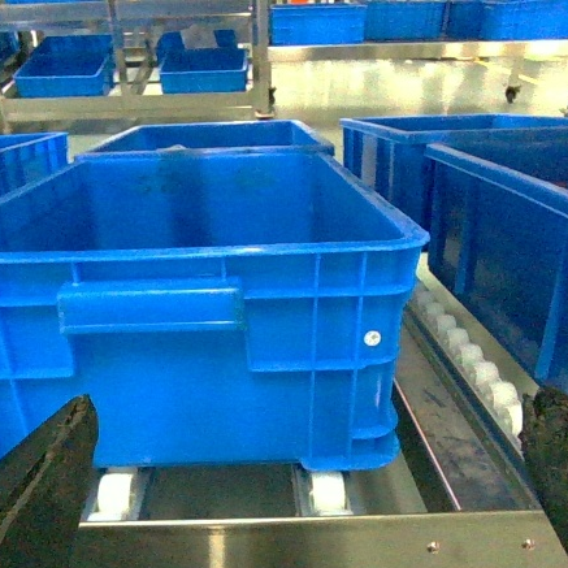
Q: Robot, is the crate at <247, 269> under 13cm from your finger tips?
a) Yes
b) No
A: b)
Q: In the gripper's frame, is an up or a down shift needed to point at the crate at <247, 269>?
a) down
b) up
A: a)
